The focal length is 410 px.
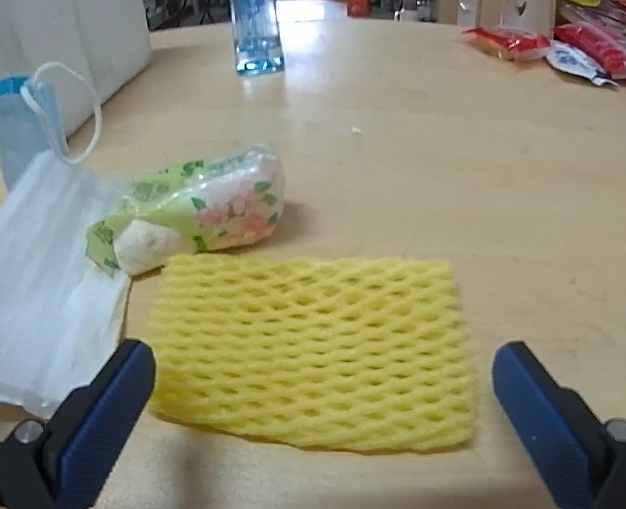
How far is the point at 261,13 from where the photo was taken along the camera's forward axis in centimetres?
27.0

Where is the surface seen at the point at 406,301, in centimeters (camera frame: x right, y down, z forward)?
(3.2, 1.6, 13.7)

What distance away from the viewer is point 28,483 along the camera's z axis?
2.03 inches

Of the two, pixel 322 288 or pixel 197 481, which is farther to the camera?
pixel 322 288

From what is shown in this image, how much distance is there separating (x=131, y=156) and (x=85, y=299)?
0.385 feet

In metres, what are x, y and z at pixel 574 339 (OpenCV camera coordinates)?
(0.102, 0.035, 0.135)

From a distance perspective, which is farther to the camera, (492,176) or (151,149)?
(151,149)

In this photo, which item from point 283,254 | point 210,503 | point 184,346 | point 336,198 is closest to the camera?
point 210,503

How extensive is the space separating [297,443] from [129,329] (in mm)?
82

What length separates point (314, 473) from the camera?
4.46 inches

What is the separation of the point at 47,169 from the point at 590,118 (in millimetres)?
359

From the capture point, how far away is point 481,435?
0.382 feet

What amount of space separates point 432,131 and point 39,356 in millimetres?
236

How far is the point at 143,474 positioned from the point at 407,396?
8.9cm

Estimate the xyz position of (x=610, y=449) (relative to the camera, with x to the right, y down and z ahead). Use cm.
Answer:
(5.8, 4.0, 5.8)

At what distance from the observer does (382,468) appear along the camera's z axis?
11.3 cm

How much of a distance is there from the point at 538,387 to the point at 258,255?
124 millimetres

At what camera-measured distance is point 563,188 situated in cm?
19.4

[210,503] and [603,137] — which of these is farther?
[603,137]

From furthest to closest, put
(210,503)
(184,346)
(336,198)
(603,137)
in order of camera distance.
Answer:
(603,137)
(336,198)
(184,346)
(210,503)

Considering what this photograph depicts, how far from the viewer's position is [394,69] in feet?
0.979

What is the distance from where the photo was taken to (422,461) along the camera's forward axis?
4.46 inches

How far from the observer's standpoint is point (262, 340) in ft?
0.436
